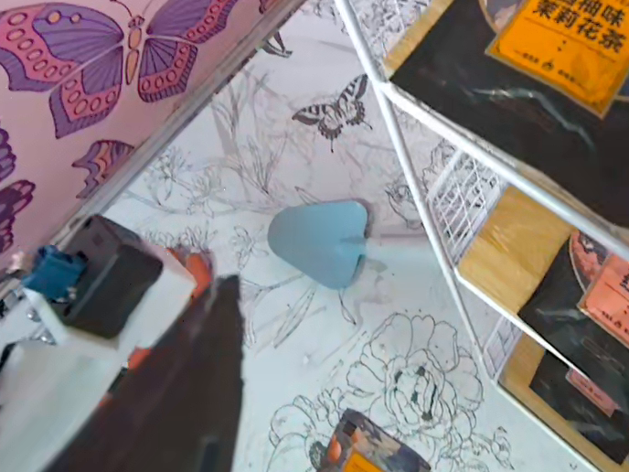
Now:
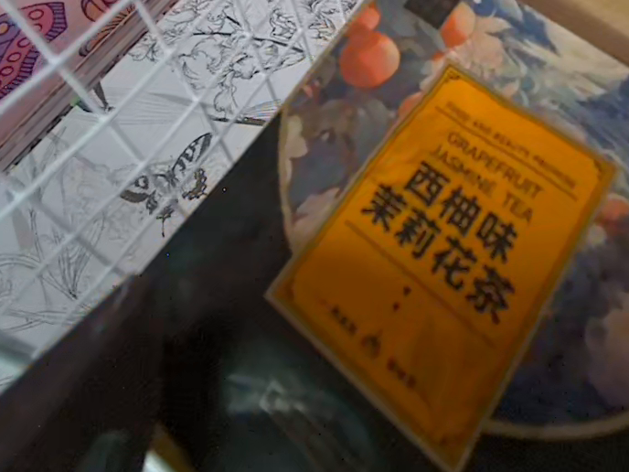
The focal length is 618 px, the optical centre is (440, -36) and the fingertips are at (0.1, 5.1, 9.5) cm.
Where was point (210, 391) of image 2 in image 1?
[460, 95]
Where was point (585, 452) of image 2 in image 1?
out of view
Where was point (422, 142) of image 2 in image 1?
out of view
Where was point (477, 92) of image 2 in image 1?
out of view
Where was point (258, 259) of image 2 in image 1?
[476, 38]
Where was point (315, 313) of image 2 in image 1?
[514, 56]
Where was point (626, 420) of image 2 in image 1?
out of view
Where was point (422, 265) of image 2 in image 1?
[571, 31]
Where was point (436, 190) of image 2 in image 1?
out of view
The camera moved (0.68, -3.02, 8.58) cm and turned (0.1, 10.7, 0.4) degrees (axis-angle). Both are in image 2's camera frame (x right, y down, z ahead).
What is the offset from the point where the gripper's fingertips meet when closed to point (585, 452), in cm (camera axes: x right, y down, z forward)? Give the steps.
In image 1: out of view, so can't triangulate
Depth ≈ 8.5 cm
Right of the camera ≈ 2.0 cm
Down from the camera ≈ 6.3 cm
Offset = (right, down, depth) - fingertips = (2.0, 6.3, 8.5) - (0.1, 5.1, 9.5) = (1.9, 1.2, -1.0) cm
Between the fingers? yes
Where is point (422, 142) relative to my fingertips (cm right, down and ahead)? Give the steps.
In image 1: out of view, so can't triangulate
Depth ≈ 11.4 cm
Right of the camera ≈ -0.3 cm
Down from the camera ≈ 3.1 cm
Offset = (right, down, depth) - fingertips = (-0.3, 3.1, 11.4) - (0.1, 5.1, 9.5) = (-0.4, -2.0, 1.9) cm
Between the fingers? no
